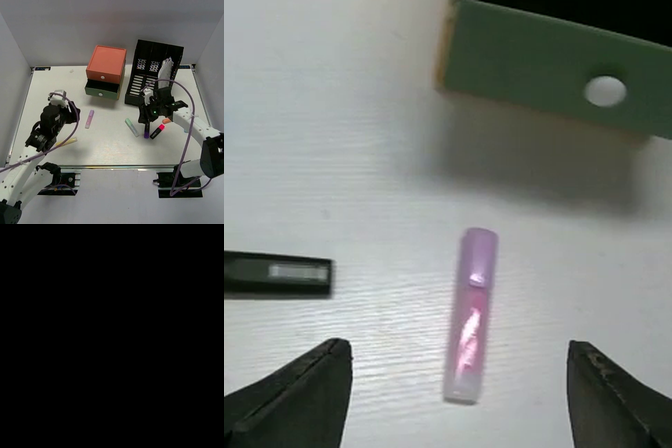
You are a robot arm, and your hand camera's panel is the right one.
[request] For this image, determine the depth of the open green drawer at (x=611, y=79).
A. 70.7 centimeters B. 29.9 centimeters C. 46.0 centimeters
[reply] B. 29.9 centimeters
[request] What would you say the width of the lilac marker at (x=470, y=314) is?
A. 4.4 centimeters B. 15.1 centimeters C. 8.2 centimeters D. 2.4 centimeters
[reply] D. 2.4 centimeters
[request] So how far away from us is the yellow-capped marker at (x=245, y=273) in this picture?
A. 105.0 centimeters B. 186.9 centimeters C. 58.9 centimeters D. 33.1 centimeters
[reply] D. 33.1 centimeters
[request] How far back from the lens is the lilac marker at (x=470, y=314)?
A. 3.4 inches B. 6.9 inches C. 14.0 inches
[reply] C. 14.0 inches
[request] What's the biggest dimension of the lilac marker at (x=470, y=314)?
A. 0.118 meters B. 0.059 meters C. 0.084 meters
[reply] A. 0.118 meters
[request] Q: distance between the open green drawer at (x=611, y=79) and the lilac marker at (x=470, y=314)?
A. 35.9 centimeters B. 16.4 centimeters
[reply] B. 16.4 centimeters
